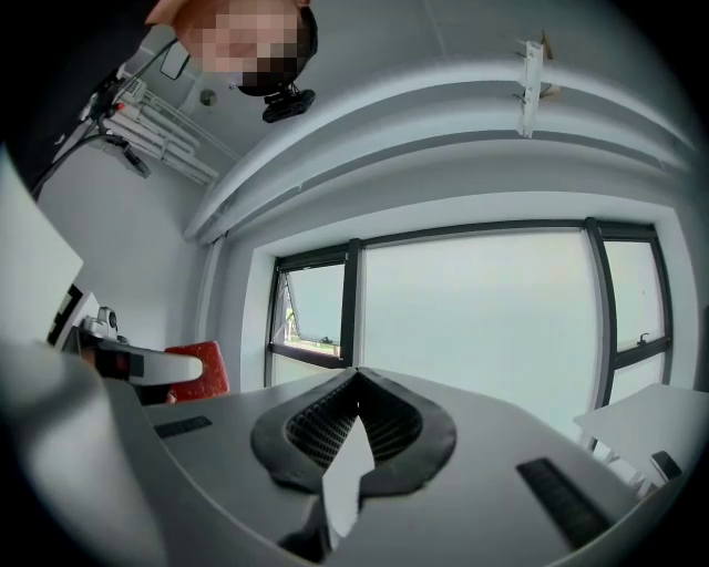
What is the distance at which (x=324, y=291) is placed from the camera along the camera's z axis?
1408mm

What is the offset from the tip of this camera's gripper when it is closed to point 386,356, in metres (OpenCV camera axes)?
(0.191, 0.405, 0.889)

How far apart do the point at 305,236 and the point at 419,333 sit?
0.987 m

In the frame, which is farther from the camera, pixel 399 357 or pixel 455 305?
pixel 399 357

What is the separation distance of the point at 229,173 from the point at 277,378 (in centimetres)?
171.3

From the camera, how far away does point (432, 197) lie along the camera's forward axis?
0.699 metres

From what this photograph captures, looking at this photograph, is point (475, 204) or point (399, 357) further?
point (399, 357)

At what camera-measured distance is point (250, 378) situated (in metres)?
1.241

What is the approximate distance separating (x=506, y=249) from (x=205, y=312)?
2.575 m

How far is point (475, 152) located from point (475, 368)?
1.125m

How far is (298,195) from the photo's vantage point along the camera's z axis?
1032 millimetres

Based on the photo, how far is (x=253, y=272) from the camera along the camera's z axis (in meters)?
1.341

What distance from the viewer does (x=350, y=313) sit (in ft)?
3.503

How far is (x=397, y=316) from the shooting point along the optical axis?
101.2 centimetres

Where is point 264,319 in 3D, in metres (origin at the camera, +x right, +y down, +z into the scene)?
(-0.857, 0.336, 1.420)

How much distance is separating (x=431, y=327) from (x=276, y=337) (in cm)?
134.7

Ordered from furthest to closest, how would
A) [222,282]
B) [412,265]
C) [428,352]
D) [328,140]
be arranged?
[222,282], [412,265], [428,352], [328,140]

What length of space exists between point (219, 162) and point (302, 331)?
2418 mm

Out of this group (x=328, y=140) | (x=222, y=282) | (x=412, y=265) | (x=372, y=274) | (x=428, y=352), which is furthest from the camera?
(x=222, y=282)

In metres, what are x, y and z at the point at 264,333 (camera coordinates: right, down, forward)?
(-0.858, 0.470, 1.406)

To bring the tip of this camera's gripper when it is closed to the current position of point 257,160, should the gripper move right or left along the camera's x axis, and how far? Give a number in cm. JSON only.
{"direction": "left", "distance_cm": 50.5}

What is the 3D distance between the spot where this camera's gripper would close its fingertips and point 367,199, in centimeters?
92.2

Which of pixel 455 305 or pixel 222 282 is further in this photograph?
pixel 222 282

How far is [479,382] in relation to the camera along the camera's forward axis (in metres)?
0.717

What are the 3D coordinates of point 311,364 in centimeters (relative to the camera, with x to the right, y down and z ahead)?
(-35.7, 65.1, 123.4)

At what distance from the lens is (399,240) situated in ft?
3.438

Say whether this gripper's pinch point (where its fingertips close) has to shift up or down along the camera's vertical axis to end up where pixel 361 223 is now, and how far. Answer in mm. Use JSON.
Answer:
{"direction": "up", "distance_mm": 404}
